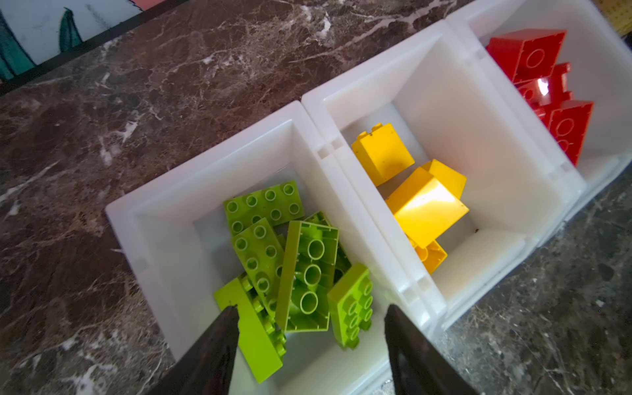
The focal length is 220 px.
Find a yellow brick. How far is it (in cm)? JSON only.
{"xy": [380, 151], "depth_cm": 18.1}
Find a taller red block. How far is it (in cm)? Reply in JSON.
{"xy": [525, 51], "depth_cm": 17.9}
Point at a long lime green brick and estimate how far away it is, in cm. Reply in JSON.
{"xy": [262, 340], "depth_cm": 15.0}
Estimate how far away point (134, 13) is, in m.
0.244
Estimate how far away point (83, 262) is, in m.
0.181
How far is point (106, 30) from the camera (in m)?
0.240
